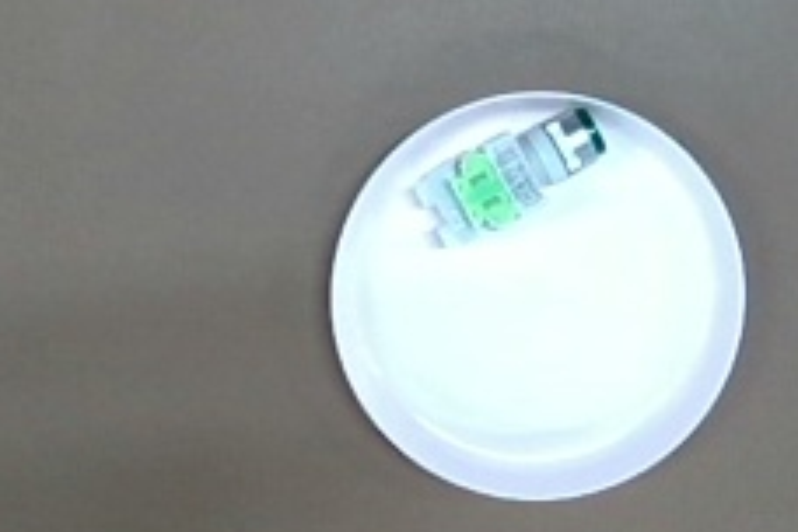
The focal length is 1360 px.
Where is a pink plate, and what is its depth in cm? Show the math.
Location: (544, 355)
Edges: (330, 297), (747, 297)
Apparent size = 747 - 330 = 417 px
Real size ≈ 18.7 cm
Distance = focal length · real size / apparent size = 1360 · 18.7 / 417 = 61.0 cm
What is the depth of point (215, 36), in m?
0.621
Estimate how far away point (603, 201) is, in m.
0.615
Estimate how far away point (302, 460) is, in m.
0.633
